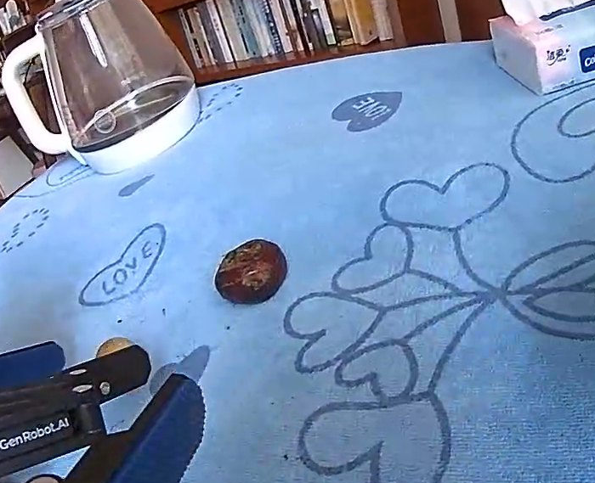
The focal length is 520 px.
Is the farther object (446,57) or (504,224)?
(446,57)

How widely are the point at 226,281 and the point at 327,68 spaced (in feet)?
1.149

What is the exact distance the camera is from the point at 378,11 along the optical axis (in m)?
1.178

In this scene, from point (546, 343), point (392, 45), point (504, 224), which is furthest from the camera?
point (392, 45)

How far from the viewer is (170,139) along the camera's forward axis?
1.717ft

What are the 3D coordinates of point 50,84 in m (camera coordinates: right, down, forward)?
(-0.275, -0.165, 0.507)

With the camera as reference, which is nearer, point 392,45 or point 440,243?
point 440,243

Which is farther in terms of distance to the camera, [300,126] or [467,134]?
[300,126]

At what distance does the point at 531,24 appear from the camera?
36.3 centimetres

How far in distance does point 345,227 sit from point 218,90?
37.3 cm

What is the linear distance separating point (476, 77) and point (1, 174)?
326.0 cm

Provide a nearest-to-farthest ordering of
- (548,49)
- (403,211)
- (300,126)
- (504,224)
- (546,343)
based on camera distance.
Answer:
(546,343) < (504,224) < (403,211) < (548,49) < (300,126)

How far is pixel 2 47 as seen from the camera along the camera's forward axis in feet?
7.669

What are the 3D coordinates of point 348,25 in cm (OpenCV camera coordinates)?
(11.4, -55.4, 126.1)

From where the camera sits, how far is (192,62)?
5.415ft

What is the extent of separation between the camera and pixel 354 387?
0.214 meters

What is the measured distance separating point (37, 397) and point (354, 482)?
11.8cm

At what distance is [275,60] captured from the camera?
1.433 metres

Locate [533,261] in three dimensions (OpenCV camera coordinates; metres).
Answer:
(0.112, 0.010, 0.231)

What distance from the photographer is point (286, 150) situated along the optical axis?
418 mm

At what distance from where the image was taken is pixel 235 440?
21.3 cm

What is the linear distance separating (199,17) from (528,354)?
1572mm

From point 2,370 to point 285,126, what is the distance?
0.313 metres
